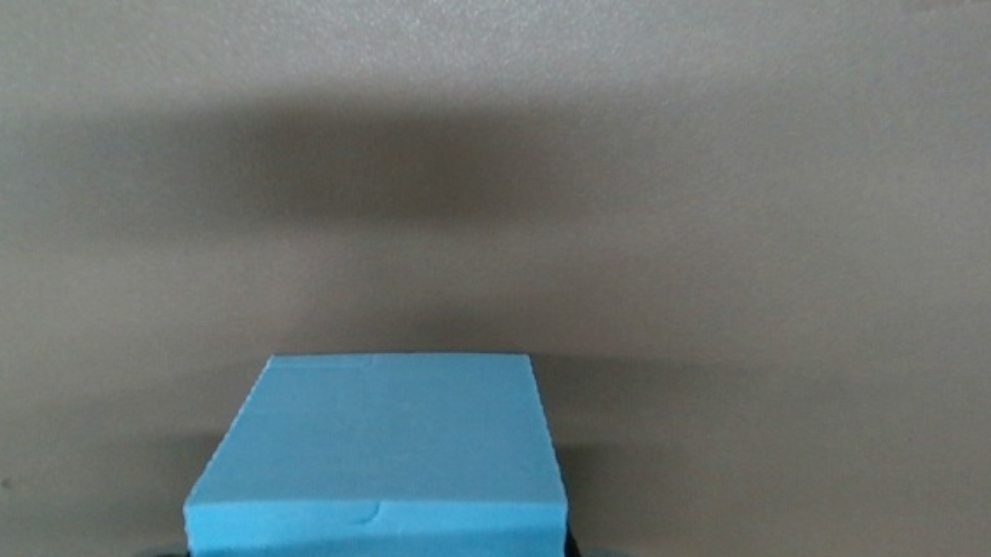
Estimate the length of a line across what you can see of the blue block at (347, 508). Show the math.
Physical size ≈ 6.4 cm
Endpoints: (185, 508), (566, 508)
Apparent size = 566 - 185 = 381 px
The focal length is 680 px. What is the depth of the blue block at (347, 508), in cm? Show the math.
Distance = focal length × physical size / apparent size = 680 × 6.4 / 381 = 11.4 cm
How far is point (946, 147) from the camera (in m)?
0.147
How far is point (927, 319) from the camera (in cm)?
15.8
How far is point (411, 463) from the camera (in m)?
0.125
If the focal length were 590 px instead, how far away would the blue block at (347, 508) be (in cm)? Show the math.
Distance = focal length × physical size / apparent size = 590 × 6.4 / 381 = 9.9 cm
